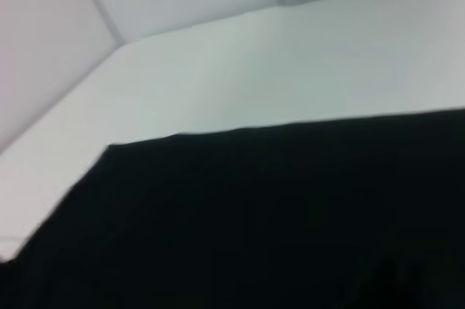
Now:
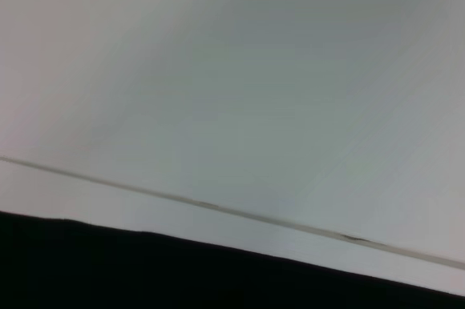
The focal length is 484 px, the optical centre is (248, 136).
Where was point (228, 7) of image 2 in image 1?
[265, 66]
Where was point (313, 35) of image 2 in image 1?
[345, 73]
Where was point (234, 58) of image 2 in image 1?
[277, 112]
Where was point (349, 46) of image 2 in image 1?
[380, 75]
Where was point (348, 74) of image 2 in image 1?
[383, 102]
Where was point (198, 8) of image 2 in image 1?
[238, 73]
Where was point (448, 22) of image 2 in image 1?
out of view
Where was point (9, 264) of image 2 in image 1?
out of view
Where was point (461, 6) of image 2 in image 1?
out of view
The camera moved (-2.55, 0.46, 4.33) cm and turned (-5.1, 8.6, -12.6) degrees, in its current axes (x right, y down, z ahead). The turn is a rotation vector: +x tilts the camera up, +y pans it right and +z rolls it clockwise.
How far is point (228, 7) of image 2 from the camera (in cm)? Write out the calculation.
Match in image 1: (265, 66)
Lens distortion: small
With the camera's turn undone = (265, 66) rotated by (5.1, -8.6, 12.6) degrees = (212, 19)
Disparity in x = 212 - 228 = -16 px
Pixels from centre = 212 - 248 = -36 px
Depth = (focal length × move right - pixels from centre × move ahead) / disparity = (484 × (-2.55) - (-36) × 4.33) / (-16) = (-1234.2 - (-155.88)) / (-16) = -1078.32 / (-16) = 67.4 cm
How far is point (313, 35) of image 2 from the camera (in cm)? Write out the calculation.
Match in image 1: (345, 73)
Lens distortion: small
With the camera's turn undone = (345, 73) rotated by (5.1, -8.6, 12.6) degrees = (288, 45)
Disparity in x = 288 - 313 = -25 px
Pixels from centre = 288 - 248 = 40 px
Depth = (focal length × move right - pixels from centre × move ahead) / disparity = (484 × (-2.55) - 40 × 4.33) / (-25) = (-1234.2 - 173.2) / (-25) = -1407.4 / (-25) = 56.3 cm
